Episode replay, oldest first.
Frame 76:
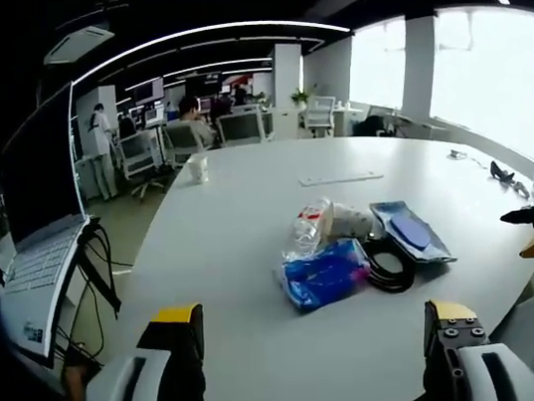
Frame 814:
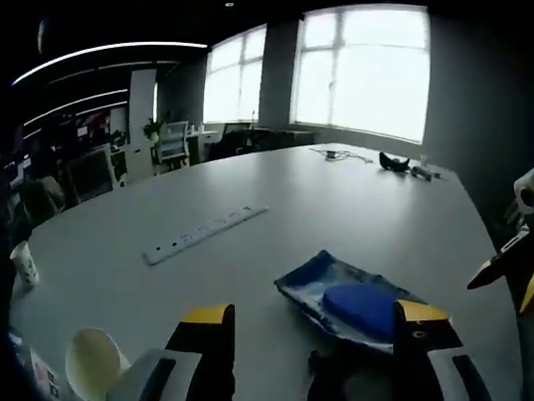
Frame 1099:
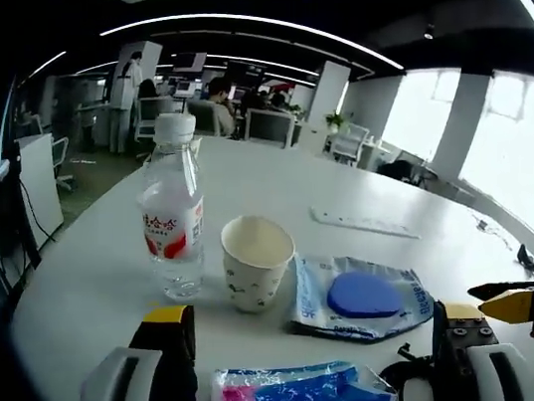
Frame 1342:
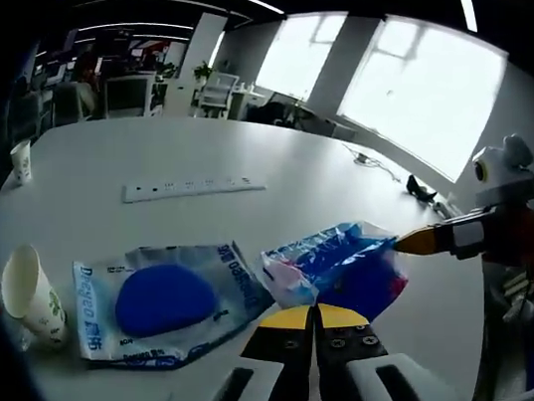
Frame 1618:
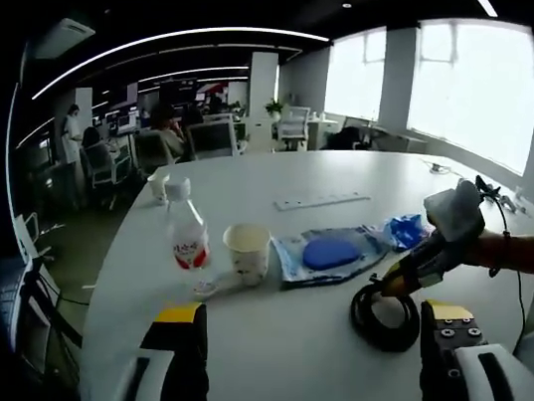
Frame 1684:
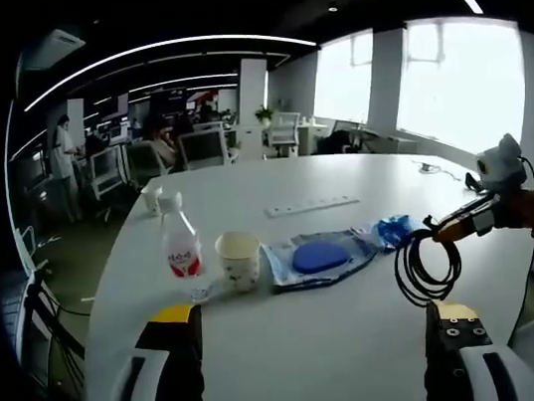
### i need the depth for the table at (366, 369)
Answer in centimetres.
Its depth is about 17.3 centimeters.

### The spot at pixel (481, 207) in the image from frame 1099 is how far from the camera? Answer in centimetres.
139.1 centimeters or so.

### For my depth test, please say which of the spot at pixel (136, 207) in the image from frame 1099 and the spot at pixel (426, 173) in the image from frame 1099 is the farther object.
The spot at pixel (426, 173) in the image from frame 1099, it's more distant.

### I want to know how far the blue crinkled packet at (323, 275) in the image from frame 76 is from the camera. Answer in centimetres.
Roughly 29.3 centimeters.

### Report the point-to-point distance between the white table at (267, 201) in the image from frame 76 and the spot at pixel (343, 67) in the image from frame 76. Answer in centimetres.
Roughly 477.4 centimeters in a straight line.

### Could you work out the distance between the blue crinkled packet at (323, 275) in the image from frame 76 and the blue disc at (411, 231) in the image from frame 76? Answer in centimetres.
Just about 21.3 centimeters.

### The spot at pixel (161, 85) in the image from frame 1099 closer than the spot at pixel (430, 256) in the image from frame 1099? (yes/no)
No.

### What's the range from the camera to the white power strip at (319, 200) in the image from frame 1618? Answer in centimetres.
Maybe 56.8 centimeters.

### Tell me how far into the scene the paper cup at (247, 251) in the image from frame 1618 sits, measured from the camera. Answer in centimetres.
It's about 26.6 centimeters away.

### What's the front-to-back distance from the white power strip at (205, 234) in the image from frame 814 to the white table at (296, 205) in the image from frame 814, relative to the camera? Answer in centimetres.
Close to 12.2 centimeters.

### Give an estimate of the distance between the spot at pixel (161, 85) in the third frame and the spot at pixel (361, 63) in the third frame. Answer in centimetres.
Somewhere around 451.1 centimeters.

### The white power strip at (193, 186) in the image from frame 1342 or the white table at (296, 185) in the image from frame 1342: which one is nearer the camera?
The white power strip is the nearer one.

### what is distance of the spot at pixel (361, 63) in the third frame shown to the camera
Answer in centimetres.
405.7 centimeters from the camera.

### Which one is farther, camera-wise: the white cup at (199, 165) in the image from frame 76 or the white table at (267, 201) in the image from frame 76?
The white cup sits farther back.

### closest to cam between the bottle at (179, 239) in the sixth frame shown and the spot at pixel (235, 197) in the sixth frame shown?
Looks like the bottle at (179, 239) in the sixth frame shown.

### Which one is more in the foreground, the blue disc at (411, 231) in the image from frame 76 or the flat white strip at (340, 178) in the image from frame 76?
The blue disc is nearer the lens.

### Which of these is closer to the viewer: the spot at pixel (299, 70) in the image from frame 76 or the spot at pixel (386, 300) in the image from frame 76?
the spot at pixel (386, 300) in the image from frame 76

